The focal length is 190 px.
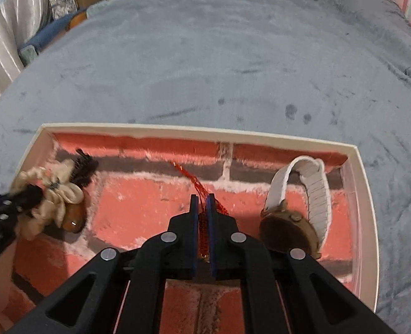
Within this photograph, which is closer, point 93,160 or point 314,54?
point 93,160

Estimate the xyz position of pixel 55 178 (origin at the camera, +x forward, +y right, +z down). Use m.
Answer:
(0.141, -0.140, 0.014)

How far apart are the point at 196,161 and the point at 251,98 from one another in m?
0.10

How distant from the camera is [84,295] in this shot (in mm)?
44

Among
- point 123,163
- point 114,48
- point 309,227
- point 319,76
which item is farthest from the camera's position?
point 114,48

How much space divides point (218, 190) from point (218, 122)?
0.07 meters

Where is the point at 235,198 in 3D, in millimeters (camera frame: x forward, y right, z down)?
(150, 23, 25)

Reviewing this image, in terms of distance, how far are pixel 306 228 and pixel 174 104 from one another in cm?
18.0

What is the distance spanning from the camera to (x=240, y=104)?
20.3cm

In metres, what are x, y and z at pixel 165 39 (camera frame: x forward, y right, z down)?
(0.304, -0.076, -0.243)

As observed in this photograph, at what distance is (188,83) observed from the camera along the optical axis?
0.23 m

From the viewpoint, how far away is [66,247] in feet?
0.41

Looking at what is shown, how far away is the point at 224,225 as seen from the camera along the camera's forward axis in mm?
87

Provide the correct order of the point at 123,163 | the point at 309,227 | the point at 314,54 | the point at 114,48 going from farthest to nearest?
the point at 114,48, the point at 314,54, the point at 123,163, the point at 309,227

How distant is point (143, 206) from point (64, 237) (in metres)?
0.09

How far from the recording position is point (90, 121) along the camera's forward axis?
0.20m

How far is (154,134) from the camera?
0.15 meters

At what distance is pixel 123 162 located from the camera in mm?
169

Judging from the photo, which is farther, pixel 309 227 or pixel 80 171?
pixel 80 171

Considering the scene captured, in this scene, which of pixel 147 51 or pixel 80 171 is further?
pixel 147 51

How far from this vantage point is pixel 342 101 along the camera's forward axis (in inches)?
8.24

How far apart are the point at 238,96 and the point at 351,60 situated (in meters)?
0.32

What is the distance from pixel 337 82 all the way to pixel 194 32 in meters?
0.28
